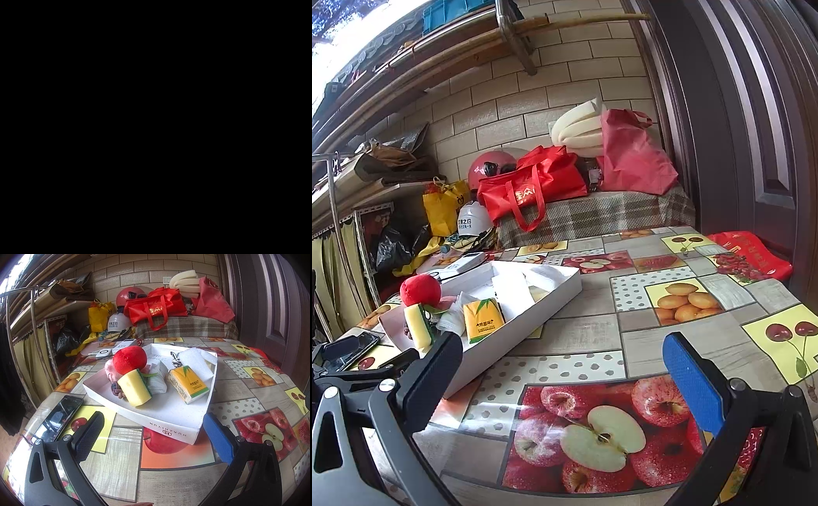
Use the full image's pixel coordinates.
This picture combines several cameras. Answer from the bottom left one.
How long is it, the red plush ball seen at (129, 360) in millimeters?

65 mm

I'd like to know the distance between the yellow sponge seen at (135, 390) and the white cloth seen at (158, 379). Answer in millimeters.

62 mm

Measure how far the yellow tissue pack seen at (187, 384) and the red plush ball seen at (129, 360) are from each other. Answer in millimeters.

113 mm

